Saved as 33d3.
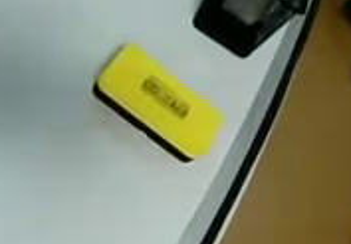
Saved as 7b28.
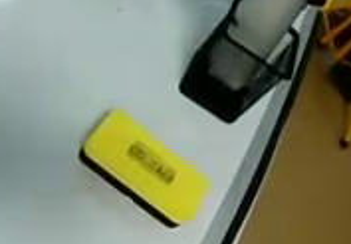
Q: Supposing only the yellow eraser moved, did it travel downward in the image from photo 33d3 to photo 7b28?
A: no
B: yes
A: B
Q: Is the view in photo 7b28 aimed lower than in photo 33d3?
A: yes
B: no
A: B
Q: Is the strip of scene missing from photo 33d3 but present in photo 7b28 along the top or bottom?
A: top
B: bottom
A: A
